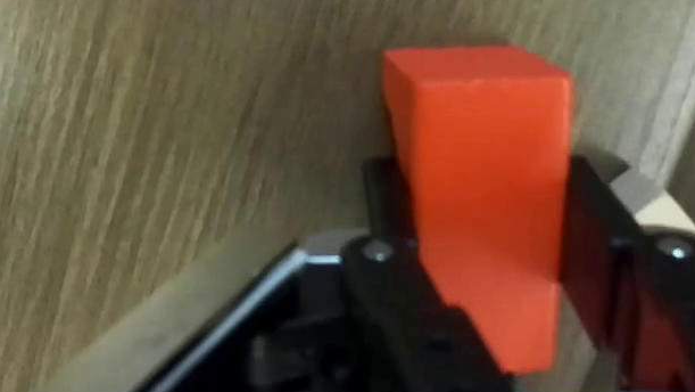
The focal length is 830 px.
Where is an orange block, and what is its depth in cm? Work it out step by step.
Location: (478, 98)
Edges: (413, 209), (562, 209)
Size in pixels = 562 - 413 = 149 px
Actual size ≈ 2.9 cm
Distance from the camera = focal length * actual size / size in pixels = 830 * 2.9 / 149 = 16.2 cm
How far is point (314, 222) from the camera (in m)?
0.184
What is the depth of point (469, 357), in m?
0.094
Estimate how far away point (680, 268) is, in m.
0.119
